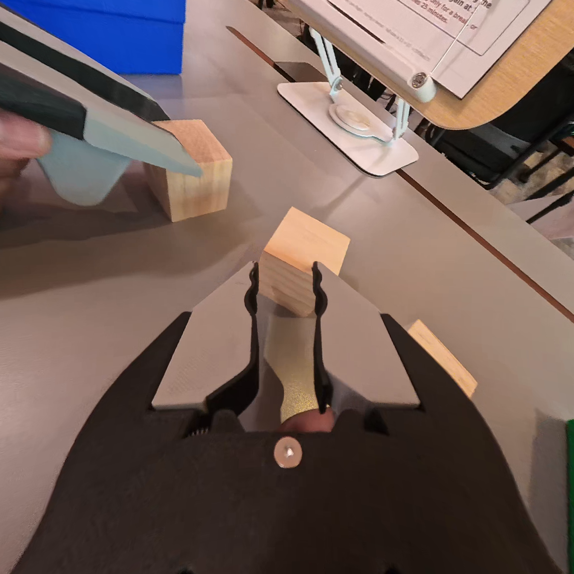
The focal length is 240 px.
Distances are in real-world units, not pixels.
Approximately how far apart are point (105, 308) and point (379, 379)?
0.539 ft

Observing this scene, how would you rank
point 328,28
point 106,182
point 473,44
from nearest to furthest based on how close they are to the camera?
point 106,182 < point 473,44 < point 328,28

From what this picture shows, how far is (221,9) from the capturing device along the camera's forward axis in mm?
476

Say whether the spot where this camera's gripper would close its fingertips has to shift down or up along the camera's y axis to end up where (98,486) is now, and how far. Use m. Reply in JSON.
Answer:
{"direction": "down", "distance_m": 0.054}

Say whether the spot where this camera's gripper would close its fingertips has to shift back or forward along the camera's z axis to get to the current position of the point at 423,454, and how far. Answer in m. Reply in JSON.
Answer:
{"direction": "back", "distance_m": 0.100}

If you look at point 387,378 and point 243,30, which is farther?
point 243,30

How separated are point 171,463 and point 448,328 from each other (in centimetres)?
26.3

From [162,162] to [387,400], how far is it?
0.161m

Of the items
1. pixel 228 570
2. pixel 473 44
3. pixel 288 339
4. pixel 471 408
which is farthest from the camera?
pixel 473 44

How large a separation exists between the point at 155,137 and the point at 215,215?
0.087 m

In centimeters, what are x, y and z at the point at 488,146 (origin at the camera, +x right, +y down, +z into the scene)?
(114.0, -79.1, 136.0)

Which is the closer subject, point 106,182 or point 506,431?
point 106,182

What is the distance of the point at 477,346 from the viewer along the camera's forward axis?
23.7cm

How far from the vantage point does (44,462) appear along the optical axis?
11.2 cm

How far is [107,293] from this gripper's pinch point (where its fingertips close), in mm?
118

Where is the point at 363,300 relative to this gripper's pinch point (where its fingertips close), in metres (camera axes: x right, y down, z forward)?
(0.033, 0.020, -0.052)

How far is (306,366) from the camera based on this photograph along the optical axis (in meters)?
0.174

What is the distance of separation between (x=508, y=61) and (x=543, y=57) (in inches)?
0.90

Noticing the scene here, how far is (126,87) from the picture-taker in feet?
0.513

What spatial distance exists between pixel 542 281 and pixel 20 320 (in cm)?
54.9

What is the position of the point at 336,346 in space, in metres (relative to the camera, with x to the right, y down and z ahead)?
(0.016, 0.020, 0.079)

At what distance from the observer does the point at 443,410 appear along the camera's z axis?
0.062m

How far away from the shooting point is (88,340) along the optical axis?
0.464ft

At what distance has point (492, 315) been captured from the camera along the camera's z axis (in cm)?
26.9

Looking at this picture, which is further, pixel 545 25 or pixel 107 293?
pixel 545 25

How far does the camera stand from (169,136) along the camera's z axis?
14.0cm

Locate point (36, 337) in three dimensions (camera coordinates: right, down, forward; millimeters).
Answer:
(-140, 28, 134)
